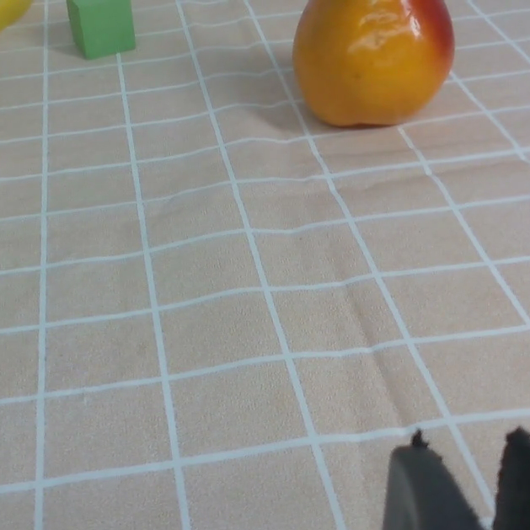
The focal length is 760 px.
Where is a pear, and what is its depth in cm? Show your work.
Position in the image: (372, 58)
Edges: (293, 63), (452, 63)
Size in the image = 452 - 293 = 159 px
True size ~ 8.0 cm
Distance = focal length * true size / size in the image = 760 * 8.0 / 159 = 38.2 cm
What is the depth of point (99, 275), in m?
0.35
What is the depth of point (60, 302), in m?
0.33
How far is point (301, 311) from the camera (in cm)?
31.6
